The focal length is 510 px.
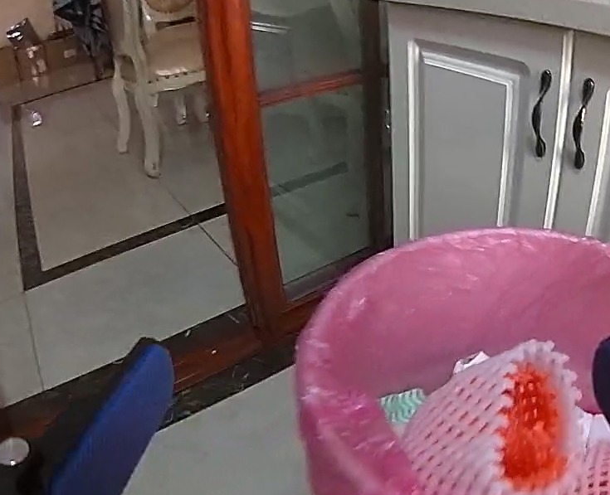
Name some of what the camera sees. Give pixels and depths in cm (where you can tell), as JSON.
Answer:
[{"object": "wood-framed glass door", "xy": [319, 28]}, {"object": "pink liner", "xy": [519, 285], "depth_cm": 34.3}]

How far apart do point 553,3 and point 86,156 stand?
7.967 feet

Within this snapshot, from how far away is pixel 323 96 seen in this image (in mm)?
1063

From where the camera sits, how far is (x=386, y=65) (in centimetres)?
110.5

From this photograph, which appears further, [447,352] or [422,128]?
[422,128]

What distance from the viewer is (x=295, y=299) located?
124.2 centimetres

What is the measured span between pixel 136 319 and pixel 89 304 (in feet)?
0.634

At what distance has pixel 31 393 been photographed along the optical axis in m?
1.135

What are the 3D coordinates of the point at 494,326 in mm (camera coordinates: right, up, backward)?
(139, -61, -360)

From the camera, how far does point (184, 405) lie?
1099 millimetres

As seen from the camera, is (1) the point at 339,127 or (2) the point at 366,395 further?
(1) the point at 339,127

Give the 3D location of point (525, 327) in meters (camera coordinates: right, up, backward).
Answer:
(0.162, -0.062, -0.353)

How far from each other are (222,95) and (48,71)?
175.72 inches

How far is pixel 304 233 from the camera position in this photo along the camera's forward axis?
121.4cm

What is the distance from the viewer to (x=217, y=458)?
97.5 centimetres

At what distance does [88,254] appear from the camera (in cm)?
167.1

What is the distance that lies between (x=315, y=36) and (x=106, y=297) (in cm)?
97.3

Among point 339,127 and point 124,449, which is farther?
point 339,127
